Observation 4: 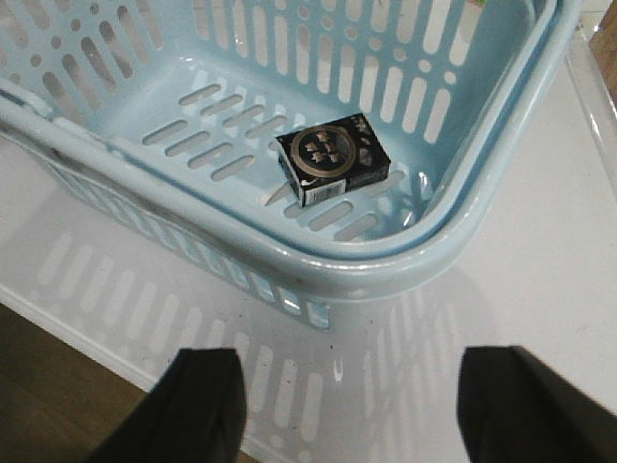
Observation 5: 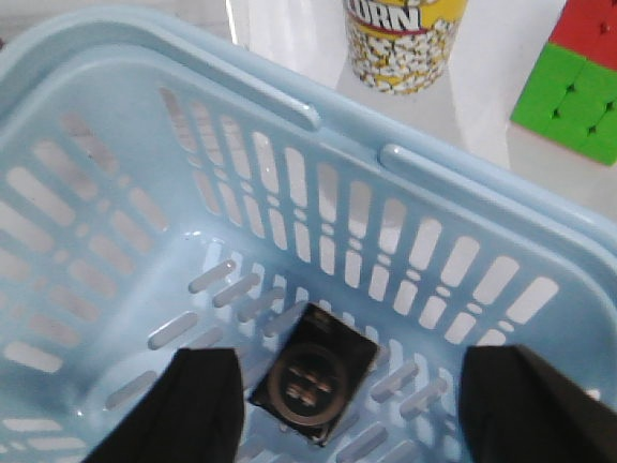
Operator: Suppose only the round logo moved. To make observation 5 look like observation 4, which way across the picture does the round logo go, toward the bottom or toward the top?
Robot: toward the top
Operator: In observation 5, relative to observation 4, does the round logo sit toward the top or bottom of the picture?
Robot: bottom
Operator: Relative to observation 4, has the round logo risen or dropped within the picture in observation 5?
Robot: dropped
